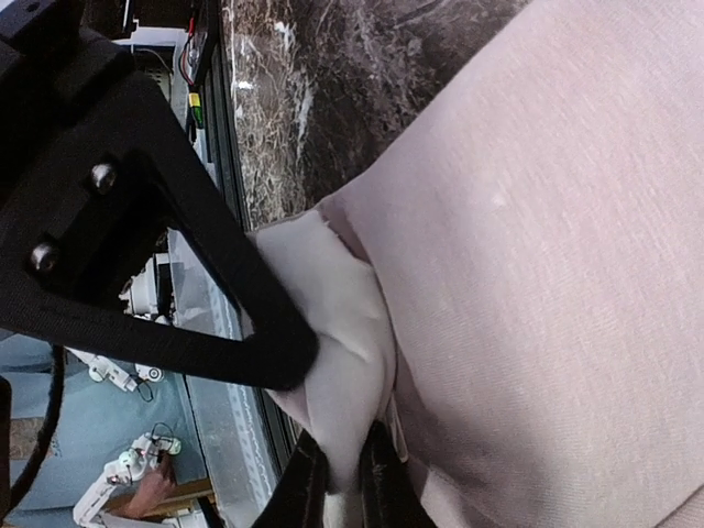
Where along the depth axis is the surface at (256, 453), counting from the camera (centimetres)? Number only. 22.5
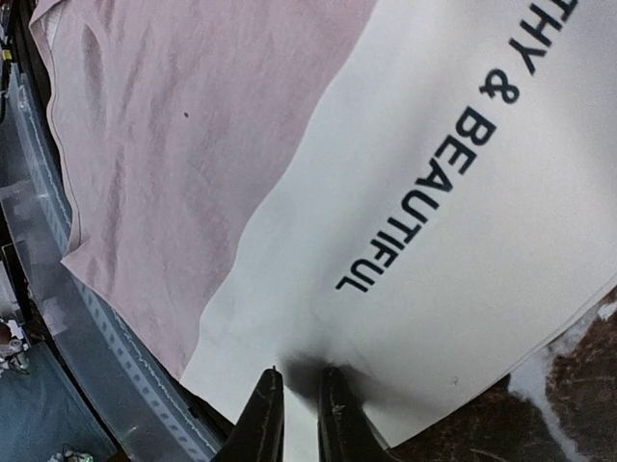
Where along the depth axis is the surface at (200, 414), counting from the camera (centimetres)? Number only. 16.0
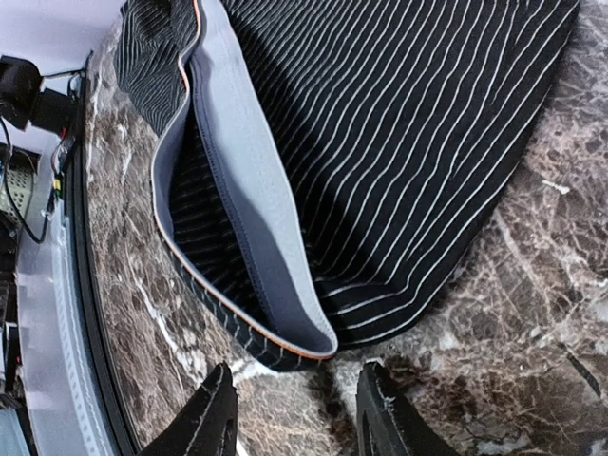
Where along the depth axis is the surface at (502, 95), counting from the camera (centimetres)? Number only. 7.9
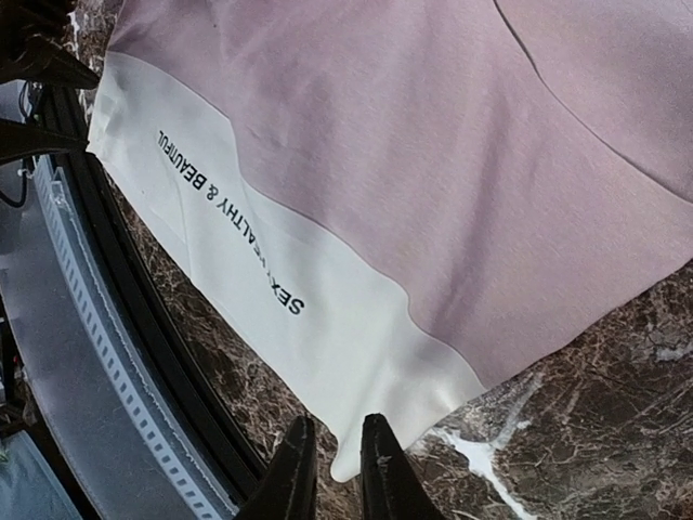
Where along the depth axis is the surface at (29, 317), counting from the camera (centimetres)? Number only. 38.1
